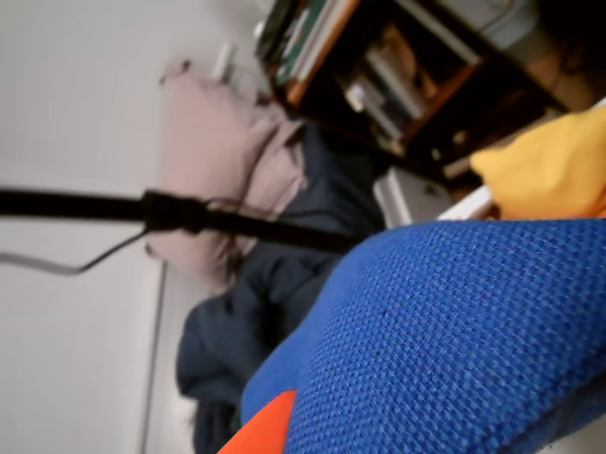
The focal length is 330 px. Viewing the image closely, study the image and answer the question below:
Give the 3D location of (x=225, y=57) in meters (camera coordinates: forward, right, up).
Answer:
(1.466, -0.334, 0.777)

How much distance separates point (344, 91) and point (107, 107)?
116.3 cm

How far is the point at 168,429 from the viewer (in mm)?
1062

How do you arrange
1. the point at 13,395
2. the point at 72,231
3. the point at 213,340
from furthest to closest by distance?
the point at 72,231 > the point at 13,395 > the point at 213,340

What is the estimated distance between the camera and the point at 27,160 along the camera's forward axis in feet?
4.694

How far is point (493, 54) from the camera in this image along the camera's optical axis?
2.701 feet

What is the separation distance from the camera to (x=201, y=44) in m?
1.510

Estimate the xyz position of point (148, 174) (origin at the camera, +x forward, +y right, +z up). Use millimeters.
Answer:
(1614, -748, 280)

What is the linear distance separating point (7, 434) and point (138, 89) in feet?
4.497

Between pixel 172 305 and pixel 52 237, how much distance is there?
1.673 ft

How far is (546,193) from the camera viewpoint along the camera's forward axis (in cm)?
23.3

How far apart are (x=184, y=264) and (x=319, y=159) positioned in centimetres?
60.8

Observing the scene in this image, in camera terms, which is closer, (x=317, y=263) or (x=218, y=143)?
(x=317, y=263)

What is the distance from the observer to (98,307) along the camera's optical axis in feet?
3.828

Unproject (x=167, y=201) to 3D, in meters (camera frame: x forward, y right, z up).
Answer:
(0.346, -0.141, 0.031)

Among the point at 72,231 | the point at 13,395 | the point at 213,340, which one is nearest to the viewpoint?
the point at 213,340

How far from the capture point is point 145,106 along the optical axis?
5.004 ft

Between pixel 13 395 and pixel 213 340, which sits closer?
pixel 213 340

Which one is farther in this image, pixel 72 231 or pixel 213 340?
pixel 72 231

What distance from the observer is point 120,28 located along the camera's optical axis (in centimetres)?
139.9

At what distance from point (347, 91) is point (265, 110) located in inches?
22.04

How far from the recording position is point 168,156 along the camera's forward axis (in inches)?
57.20

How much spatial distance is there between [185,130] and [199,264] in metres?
0.624
